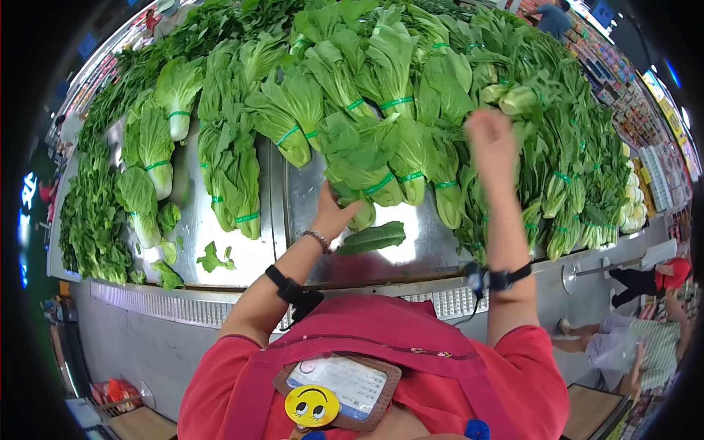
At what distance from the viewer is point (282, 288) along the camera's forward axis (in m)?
0.345

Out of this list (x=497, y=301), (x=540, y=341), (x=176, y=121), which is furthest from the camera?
(x=176, y=121)

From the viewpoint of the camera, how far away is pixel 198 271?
0.520 m

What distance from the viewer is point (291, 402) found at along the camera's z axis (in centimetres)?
13.5

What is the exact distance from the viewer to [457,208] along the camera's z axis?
0.483m

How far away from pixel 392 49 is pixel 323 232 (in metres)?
0.419

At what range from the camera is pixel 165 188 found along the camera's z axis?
45.6 cm

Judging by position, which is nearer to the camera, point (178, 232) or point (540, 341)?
point (540, 341)

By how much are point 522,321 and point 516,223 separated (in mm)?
162

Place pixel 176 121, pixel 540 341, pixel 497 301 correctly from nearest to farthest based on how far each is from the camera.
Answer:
pixel 540 341, pixel 497 301, pixel 176 121

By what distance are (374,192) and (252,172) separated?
0.262 meters

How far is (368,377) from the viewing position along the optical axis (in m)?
0.168

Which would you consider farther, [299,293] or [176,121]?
[176,121]

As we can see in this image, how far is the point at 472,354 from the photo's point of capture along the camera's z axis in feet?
0.665

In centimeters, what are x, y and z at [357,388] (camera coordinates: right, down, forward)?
(-0.7, 13.2, 15.9)

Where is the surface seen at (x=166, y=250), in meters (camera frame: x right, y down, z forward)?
(-0.627, 0.054, 0.504)

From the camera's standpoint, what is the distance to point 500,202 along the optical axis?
27.7cm

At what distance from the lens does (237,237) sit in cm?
51.4

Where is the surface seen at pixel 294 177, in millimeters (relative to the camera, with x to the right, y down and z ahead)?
(-176, -139, 530)

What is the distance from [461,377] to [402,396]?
0.062 meters

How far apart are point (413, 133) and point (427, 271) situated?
338mm

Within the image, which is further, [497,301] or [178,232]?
[178,232]

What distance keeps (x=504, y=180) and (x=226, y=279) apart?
0.656m
